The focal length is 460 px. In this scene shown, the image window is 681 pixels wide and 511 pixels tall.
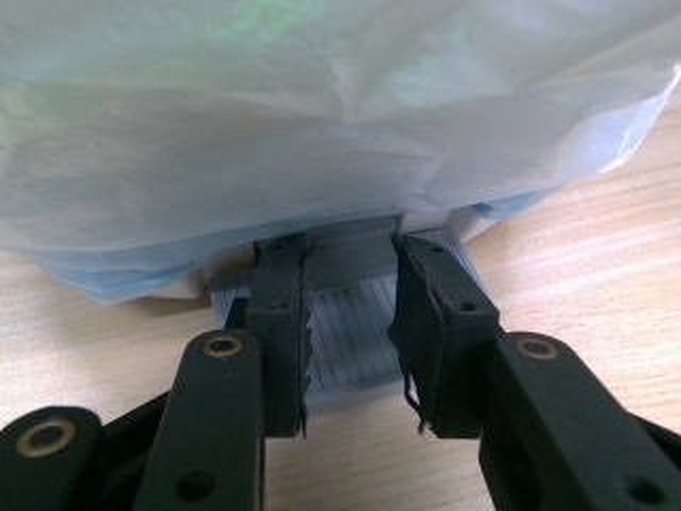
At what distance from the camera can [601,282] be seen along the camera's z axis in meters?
0.149

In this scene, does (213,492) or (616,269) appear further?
(616,269)

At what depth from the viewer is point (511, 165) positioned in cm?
8.8

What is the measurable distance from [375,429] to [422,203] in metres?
0.057

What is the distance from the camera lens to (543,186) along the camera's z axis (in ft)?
0.323

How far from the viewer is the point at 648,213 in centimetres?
17.3

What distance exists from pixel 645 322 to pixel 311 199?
11.5 cm

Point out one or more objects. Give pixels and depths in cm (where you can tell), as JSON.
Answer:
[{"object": "white plastic bag", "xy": [290, 137]}, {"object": "grey ribbed pedal", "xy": [347, 337], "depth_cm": 10.9}]

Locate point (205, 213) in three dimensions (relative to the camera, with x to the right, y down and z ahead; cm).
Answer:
(-2.3, -0.7, 7.7)

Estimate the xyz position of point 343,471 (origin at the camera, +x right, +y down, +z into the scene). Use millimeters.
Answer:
(1, 54, 115)

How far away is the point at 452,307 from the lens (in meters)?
0.075

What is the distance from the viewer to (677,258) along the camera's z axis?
159 millimetres

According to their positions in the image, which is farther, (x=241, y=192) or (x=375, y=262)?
(x=375, y=262)

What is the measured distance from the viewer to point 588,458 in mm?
49

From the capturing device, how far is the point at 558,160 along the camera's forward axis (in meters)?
0.091

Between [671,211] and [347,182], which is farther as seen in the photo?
[671,211]

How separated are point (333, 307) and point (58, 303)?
0.086 metres

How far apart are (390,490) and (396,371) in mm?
33
